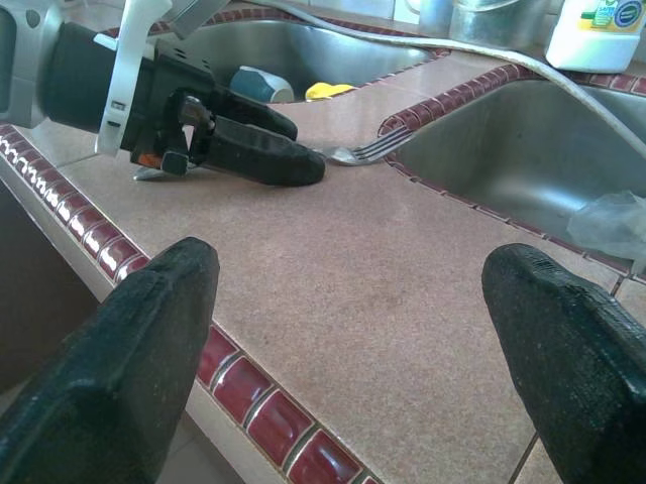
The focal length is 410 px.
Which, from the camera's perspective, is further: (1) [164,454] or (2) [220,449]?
(2) [220,449]

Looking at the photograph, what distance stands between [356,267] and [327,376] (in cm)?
5.8

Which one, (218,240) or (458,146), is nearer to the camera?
(218,240)

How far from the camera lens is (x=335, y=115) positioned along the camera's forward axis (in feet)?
1.091

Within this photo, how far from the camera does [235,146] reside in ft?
0.678

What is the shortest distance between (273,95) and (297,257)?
531 mm

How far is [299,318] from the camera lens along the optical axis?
0.535 feet

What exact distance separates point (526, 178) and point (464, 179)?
100 mm

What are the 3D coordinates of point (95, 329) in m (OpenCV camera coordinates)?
(-0.034, 0.014, 0.061)

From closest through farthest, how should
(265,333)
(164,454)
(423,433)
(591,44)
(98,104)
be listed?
(164,454)
(423,433)
(265,333)
(98,104)
(591,44)

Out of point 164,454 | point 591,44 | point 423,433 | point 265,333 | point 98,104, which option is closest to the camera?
point 164,454

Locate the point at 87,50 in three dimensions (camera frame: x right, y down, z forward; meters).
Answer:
(-0.105, -0.083, 0.180)

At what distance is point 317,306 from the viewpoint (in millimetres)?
168

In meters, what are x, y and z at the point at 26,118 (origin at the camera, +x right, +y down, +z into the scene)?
(-0.134, -0.054, 0.183)

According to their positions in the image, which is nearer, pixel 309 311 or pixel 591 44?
pixel 309 311

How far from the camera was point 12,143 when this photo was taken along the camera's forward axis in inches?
11.46

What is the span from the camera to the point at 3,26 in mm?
163

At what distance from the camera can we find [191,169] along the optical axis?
25.8 centimetres

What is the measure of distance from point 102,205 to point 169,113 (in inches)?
2.81

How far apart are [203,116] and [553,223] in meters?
0.439

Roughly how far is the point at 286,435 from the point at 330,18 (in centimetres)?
67.9

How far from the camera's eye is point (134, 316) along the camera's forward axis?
0.064 m

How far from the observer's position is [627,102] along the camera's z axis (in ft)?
1.360
